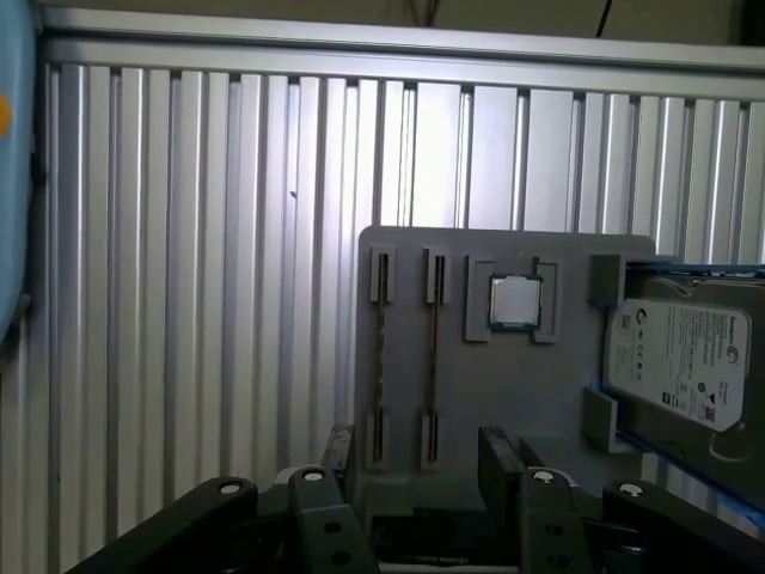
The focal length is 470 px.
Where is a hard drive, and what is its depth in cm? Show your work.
Pixel: (684, 370)
Endpoints: (684, 266), (684, 466)
Size in the image = 466 − 266 = 200 px
Real size ≈ 10.6 cm
Depth = focal length × real size ÷ size in the image = 470 × 10.6 ÷ 200 = 24.9 cm
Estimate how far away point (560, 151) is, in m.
0.326
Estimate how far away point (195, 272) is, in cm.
32.2
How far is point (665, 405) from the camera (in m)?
0.260
